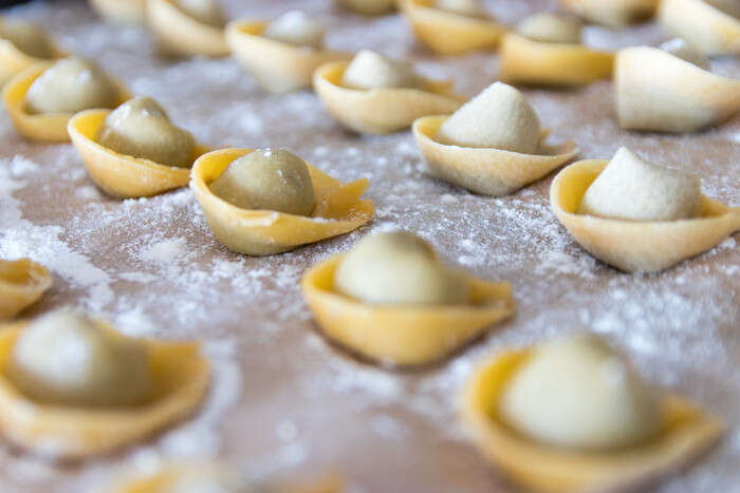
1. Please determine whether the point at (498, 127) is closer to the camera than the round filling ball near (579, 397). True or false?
False
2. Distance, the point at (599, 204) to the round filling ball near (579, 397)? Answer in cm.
6.8 centimetres
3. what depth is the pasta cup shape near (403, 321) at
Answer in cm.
21.9 centimetres
